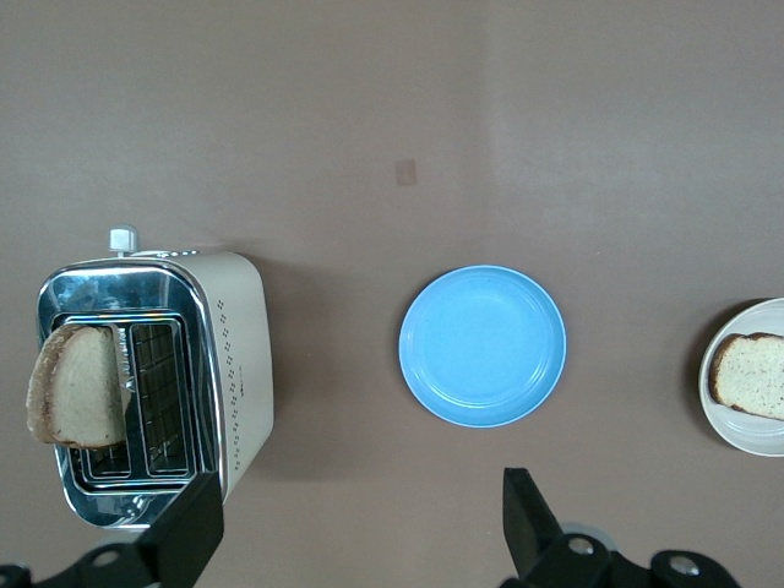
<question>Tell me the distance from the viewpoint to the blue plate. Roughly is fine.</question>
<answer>23 inches from the camera.</answer>
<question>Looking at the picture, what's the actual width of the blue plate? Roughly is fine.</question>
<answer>Approximately 8 inches.</answer>
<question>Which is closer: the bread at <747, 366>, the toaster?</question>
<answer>That's the toaster.</answer>
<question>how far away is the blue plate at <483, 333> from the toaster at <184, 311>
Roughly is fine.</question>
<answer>Straight line: 13 inches.</answer>
